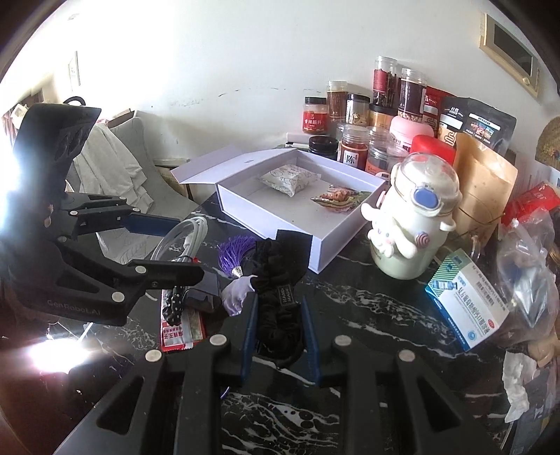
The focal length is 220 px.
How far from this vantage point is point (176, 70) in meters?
0.588

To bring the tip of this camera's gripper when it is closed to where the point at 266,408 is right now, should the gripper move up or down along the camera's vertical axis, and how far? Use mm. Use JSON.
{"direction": "down", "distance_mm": 131}

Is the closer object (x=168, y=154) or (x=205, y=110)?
(x=205, y=110)

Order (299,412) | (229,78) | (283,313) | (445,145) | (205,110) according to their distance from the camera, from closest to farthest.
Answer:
1. (283,313)
2. (299,412)
3. (445,145)
4. (229,78)
5. (205,110)

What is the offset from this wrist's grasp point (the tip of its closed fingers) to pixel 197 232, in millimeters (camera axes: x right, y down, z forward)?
(-66, -44, 34)

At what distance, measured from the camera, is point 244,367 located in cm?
6.6

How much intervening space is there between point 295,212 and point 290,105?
1.345 feet

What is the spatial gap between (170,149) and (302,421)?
1111mm

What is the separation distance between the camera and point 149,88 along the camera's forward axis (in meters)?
0.683

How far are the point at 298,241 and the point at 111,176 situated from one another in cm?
91.8

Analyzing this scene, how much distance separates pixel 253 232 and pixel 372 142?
0.996ft

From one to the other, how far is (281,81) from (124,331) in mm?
714

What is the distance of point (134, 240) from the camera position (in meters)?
0.728

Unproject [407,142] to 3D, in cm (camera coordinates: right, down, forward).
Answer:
(27.6, -21.3, 36.2)

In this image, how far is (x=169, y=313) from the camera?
21.1 centimetres

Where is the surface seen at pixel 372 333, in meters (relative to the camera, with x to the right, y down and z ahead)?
(0.112, 0.108, 0.222)

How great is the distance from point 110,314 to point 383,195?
295mm

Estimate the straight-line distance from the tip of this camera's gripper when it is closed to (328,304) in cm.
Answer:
14.6

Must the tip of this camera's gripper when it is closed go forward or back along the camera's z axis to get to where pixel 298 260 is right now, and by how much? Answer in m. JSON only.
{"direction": "forward", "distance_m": 0.020}

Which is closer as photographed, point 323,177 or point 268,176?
point 268,176

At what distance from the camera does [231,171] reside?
1.340 feet

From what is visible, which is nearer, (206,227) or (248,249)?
(206,227)

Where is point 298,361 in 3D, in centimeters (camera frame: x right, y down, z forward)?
(2.1, 12.9, 20.5)

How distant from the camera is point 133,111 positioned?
795 mm

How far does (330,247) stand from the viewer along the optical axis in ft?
0.913

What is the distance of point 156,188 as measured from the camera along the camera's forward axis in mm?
856

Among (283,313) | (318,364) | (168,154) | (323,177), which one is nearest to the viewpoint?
(318,364)
